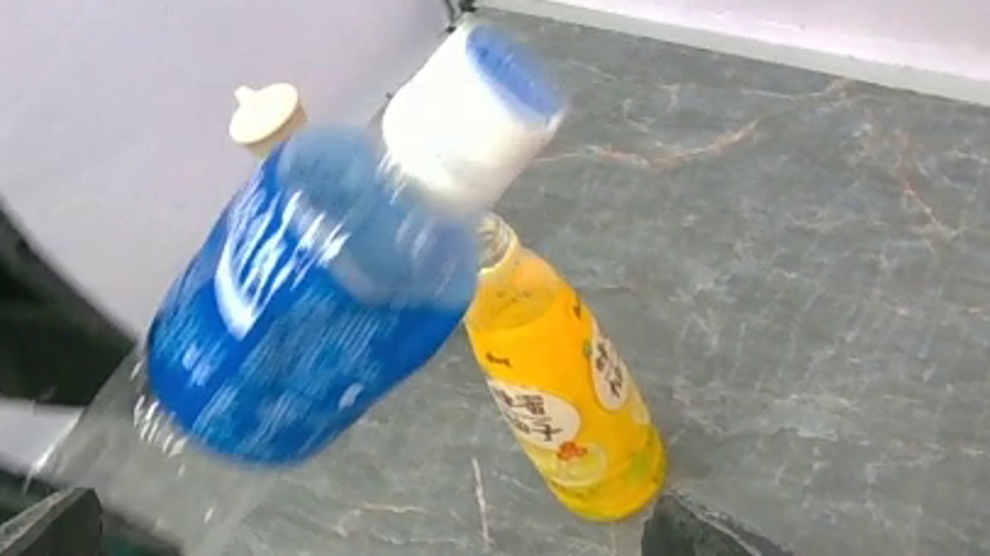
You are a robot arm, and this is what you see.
in the photo, which way should the gripper shift sideways to get out of the way of the white cap at pixel (481, 108)?
A: right B: left
B: left
Seen in this image, does the yellow juice bottle lie right or left of the gripper?
A: left B: right
B: right
The white cap at pixel (481, 108) stays where it is. Does the yellow juice bottle need to move up or down in the image to get there?
A: down B: up
B: up
The white cap at pixel (481, 108) stays put while the yellow juice bottle is moved to it. Is that move closer to the camera or farther from the camera?
A: closer B: farther
A: closer
